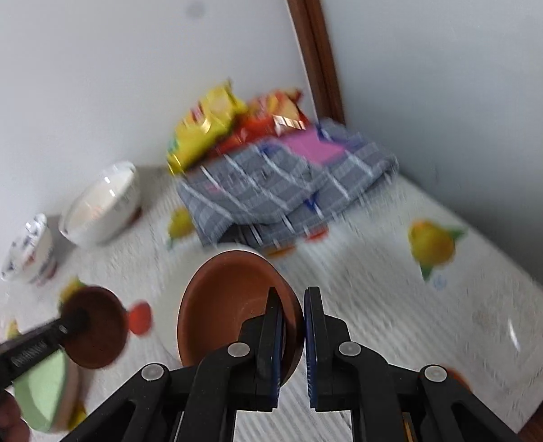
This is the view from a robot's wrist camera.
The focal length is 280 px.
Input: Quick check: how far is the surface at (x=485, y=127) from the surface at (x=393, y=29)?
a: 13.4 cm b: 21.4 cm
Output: b
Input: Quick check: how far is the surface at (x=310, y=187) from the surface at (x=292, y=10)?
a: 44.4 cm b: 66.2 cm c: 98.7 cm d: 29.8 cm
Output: a
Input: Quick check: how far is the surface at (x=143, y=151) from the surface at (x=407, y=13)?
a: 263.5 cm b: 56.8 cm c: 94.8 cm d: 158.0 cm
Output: b
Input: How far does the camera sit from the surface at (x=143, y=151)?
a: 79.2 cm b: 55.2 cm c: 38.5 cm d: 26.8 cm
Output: b
